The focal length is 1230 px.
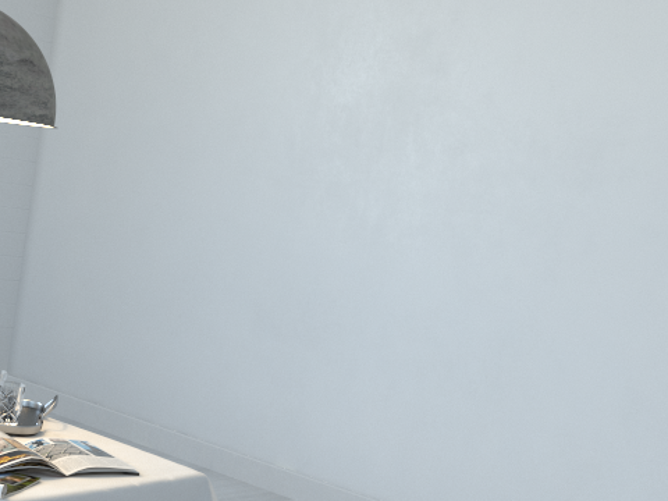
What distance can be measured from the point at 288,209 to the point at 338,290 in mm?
518

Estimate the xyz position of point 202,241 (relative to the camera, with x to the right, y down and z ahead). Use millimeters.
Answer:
(-707, -49, 6607)

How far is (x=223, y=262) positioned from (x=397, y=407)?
1.29 meters

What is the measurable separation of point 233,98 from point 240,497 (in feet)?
6.83

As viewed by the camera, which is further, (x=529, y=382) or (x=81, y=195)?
(x=81, y=195)

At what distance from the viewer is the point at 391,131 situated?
5.93 meters

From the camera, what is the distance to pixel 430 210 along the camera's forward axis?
578 centimetres

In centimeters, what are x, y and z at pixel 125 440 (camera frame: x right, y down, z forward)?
(-116, 106, 681)

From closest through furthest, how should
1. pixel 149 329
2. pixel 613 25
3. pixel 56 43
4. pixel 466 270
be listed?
pixel 613 25
pixel 466 270
pixel 149 329
pixel 56 43

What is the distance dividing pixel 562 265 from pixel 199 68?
7.82ft

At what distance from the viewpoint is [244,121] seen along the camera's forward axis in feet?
21.2

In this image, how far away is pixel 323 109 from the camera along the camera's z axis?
6171 millimetres

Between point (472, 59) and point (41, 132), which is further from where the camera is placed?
point (41, 132)

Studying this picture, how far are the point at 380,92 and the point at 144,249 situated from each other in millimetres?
1735

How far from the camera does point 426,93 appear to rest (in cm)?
582

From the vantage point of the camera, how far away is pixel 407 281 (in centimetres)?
583

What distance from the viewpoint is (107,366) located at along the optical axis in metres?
6.99

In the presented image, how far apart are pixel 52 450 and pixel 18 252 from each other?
4.43 metres

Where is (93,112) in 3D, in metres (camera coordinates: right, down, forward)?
(-1.41, -0.82, 7.17)

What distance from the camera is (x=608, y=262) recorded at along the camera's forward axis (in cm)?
526

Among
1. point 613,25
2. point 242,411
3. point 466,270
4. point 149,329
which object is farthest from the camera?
point 149,329

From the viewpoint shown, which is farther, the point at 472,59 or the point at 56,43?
the point at 56,43

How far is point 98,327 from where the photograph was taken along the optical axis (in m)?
7.05
